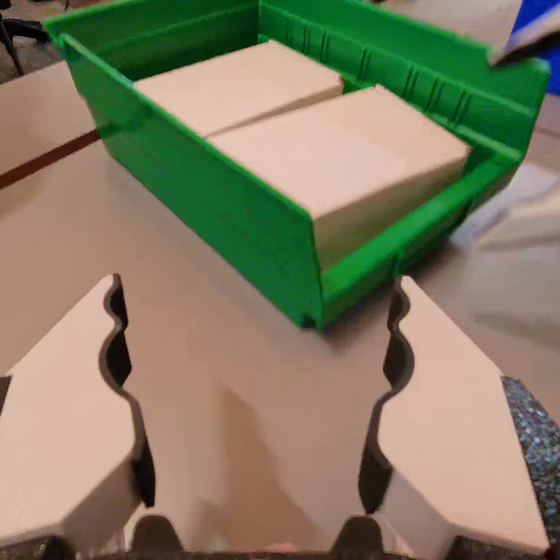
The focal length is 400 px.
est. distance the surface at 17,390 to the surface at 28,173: 33.9 centimetres
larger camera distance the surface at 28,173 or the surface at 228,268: The surface at 28,173
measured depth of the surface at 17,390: 7.9 centimetres
